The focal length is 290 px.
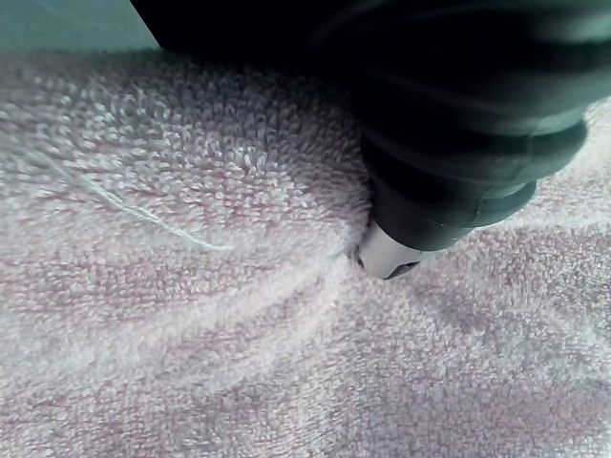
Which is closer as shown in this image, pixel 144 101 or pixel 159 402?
pixel 144 101

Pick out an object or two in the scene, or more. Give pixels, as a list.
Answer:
- towel [190,316]

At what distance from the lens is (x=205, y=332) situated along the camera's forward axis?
0.087m

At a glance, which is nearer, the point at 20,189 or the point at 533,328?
the point at 20,189

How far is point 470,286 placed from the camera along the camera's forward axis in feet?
0.333

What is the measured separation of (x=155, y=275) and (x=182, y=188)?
2.6 cm

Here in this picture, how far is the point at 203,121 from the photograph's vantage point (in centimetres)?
6.5

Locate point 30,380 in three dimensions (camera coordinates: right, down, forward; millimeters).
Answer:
(-83, 42, 84)

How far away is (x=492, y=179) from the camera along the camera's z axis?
0.062 meters

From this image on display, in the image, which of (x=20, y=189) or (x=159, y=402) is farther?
(x=159, y=402)

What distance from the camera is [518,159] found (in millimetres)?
59

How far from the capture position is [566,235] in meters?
0.104

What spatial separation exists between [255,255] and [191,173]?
25 mm

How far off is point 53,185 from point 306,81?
0.061 metres

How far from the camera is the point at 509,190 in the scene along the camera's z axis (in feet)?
0.218

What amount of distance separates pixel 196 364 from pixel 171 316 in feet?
0.066

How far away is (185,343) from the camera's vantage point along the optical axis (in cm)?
8.7

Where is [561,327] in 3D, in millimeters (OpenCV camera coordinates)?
(89, 33, 104)
